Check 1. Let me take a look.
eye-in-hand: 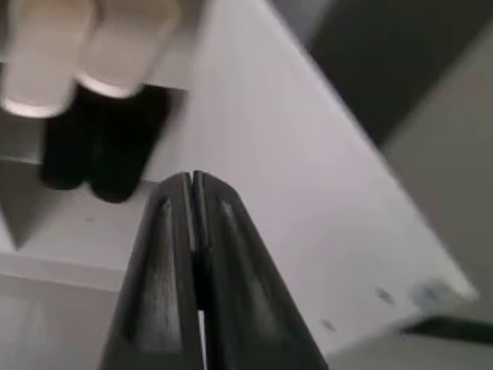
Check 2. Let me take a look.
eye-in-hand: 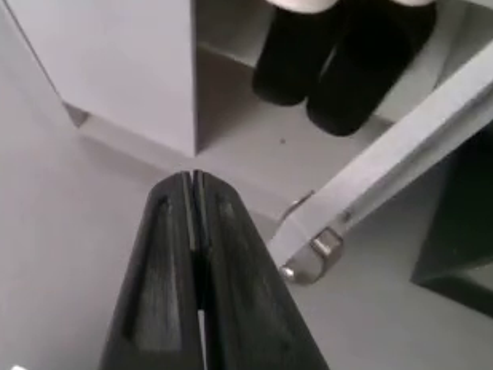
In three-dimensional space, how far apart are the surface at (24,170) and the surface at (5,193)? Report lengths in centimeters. 6.3
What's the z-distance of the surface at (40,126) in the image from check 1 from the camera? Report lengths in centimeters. 75.7
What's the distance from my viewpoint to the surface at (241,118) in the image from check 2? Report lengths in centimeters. 94.1
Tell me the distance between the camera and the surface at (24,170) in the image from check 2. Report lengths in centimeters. 102.3
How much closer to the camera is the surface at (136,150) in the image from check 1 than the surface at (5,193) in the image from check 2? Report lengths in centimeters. 25.8
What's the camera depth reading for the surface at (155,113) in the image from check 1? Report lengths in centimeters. 76.8
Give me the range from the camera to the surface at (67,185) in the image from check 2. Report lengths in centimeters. 102.6
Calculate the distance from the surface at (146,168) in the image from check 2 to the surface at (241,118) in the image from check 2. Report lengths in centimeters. 23.7
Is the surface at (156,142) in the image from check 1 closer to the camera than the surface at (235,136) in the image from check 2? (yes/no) Yes
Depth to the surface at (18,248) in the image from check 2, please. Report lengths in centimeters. 101.5
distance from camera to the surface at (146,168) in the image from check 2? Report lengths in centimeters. 105.1
